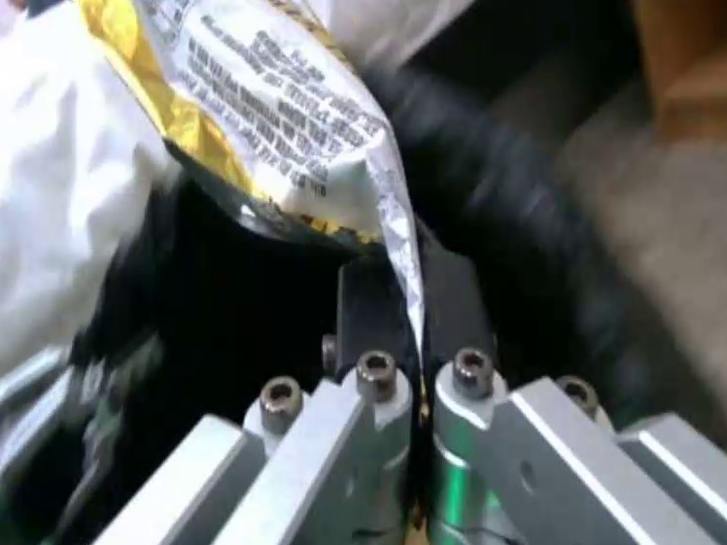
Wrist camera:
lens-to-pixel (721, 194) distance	0.68 metres.
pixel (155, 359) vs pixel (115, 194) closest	Pixel (155, 359).
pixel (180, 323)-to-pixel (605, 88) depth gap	0.84 metres.
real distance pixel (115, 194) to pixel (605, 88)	1.07 metres.
